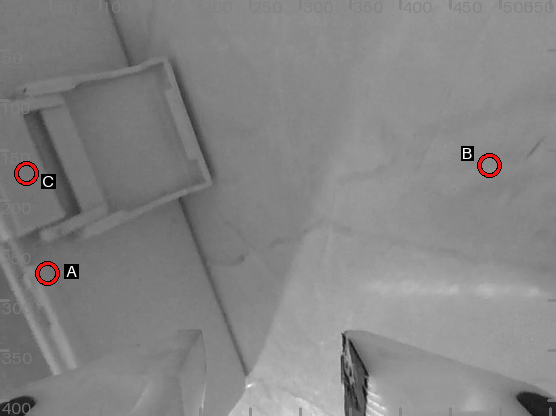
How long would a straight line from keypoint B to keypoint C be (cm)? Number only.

12

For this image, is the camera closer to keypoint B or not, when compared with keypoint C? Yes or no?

yes

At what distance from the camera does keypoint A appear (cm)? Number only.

12

